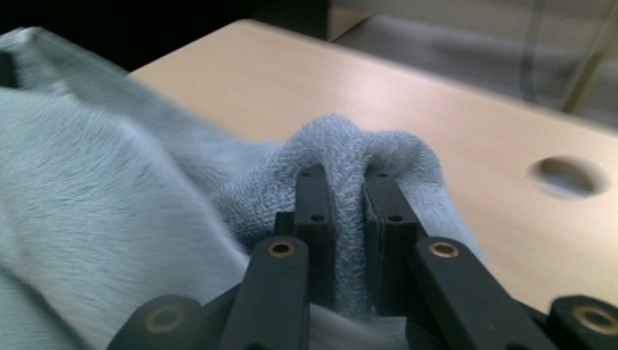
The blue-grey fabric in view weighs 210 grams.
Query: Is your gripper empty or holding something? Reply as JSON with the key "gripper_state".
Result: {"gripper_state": "holding something"}
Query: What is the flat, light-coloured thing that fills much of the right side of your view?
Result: It is a light wood-coloured tabletop.
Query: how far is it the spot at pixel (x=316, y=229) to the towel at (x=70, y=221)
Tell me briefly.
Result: Close to 10.4 cm.
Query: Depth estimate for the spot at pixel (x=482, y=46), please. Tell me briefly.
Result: Roughly 164.1 cm.
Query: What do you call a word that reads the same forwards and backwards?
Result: A palindrome
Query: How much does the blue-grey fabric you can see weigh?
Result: It weighs 210 grams.
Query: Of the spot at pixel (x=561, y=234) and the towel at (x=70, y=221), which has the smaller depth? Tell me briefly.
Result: The nearer one is the towel at (x=70, y=221).
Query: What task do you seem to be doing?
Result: I seem to be picking up or handling a towel, perhaps to fold it.
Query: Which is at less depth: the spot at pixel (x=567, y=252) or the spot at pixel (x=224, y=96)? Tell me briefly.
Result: The spot at pixel (x=567, y=252) is nearer the lens.
